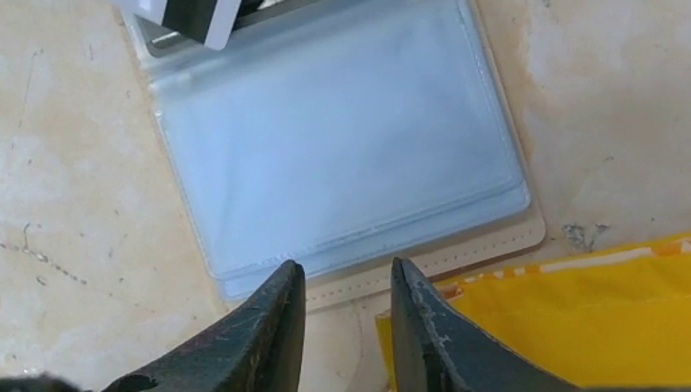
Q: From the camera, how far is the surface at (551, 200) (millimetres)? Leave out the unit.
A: 168
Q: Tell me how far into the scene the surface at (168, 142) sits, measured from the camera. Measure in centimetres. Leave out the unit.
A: 17.9
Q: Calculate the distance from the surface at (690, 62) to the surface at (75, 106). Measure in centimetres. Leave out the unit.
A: 18.6
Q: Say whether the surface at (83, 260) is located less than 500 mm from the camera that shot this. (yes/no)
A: yes
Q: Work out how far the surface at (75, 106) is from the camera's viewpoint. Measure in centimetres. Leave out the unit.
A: 18.5
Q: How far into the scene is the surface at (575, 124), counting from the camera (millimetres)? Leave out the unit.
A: 165
